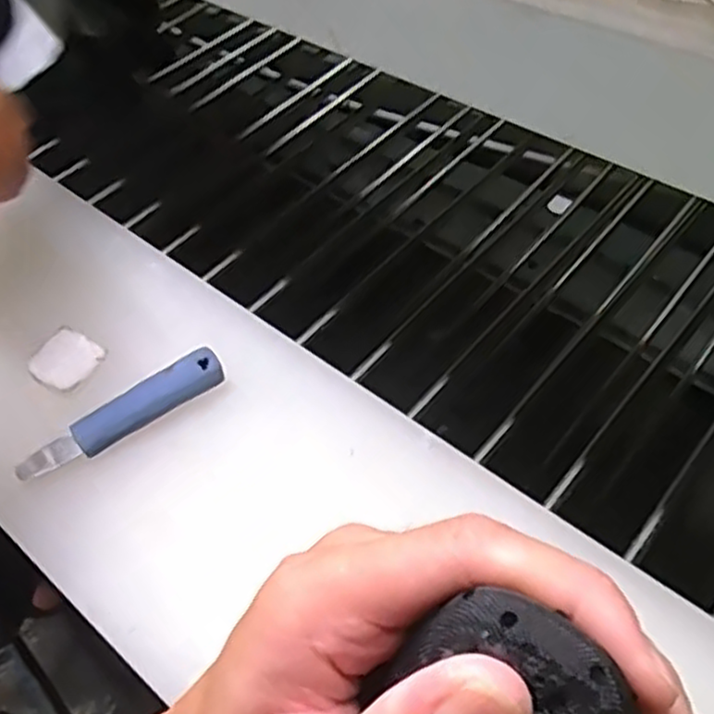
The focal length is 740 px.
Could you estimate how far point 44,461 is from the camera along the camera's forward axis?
1.716 ft

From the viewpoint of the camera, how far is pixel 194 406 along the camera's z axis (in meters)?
0.550

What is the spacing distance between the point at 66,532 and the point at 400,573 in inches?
15.87

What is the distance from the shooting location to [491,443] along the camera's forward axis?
1.931 feet

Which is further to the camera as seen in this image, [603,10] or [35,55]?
[35,55]

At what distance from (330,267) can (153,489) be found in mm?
277

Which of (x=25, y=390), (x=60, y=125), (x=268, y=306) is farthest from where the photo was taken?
(x=60, y=125)

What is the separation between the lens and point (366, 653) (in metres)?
0.183

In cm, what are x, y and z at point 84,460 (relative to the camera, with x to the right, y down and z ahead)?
(-19.3, 7.3, 52.5)

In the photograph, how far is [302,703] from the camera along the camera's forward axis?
0.602 feet

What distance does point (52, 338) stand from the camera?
0.596 m

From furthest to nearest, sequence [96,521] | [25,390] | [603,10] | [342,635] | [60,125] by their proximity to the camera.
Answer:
[60,125] → [25,390] → [96,521] → [603,10] → [342,635]

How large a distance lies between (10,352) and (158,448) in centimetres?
15.1

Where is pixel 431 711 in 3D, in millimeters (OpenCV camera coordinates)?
(15, 73, 153)

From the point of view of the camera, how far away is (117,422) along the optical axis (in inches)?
20.99

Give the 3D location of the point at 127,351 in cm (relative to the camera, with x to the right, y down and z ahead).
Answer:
(-18.7, -0.4, 60.6)

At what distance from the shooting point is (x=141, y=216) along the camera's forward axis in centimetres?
79.7

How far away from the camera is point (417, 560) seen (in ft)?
0.579

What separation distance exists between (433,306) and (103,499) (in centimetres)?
32.6

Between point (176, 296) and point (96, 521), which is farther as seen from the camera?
point (176, 296)

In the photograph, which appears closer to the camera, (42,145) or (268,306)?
(268,306)

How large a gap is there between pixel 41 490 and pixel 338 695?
0.396 metres

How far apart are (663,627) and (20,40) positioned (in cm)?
63.9
